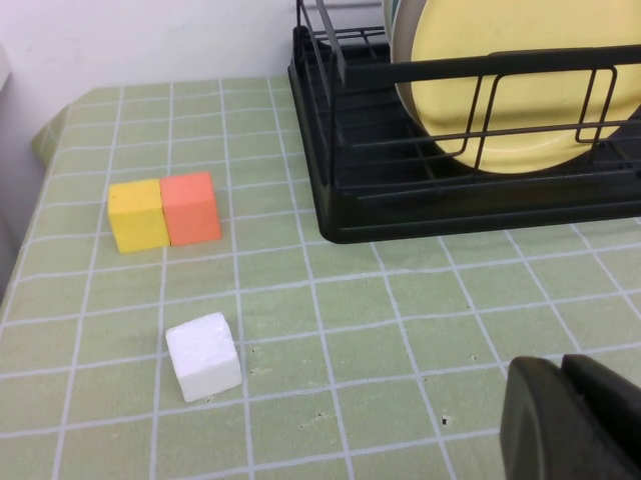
Determine the physical width of the white cube.
1: 4 cm
2: 10 cm
3: 6 cm
Answer:
1: 4 cm
Which one is closer up, the white cube or the rack?
1: the rack
2: the white cube
Answer:
2: the white cube
